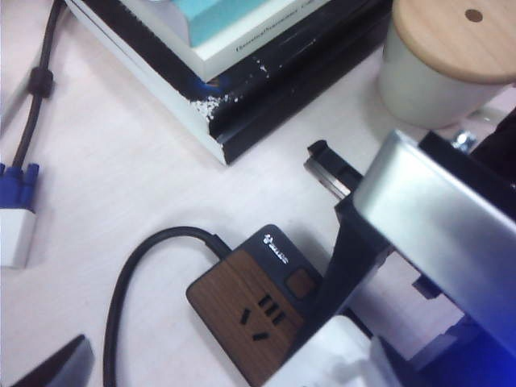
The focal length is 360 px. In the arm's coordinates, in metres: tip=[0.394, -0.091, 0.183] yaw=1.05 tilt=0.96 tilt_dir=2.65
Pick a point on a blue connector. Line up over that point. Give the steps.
Blue connector: at (17, 185)
Where the gripper would land: (252, 358)
Offset right in the image ≈ -0.170 m
Offset up in the image ≈ 0.108 m
Image right, in the arm's axes = (cos(yaw), sin(yaw)) = (cos(1.05), sin(1.05)) = (0.498, 0.867)
Image up, in the arm's axes = (-sin(yaw), cos(yaw)) = (-0.867, 0.498)
Move = offset right * image right + offset up * image up = -0.170 * (0.498, 0.867) + 0.108 * (-0.867, 0.498) = (-0.178, -0.094) m
New position = tip + move = (0.394, -0.091) + (-0.178, -0.094) = (0.216, -0.185) m
Distance to move = sqrt((-0.178)^2 + (-0.094)^2) = 0.201 m
Lined up before moving (within 0.02 m)? 0.201 >= 0.02, so no
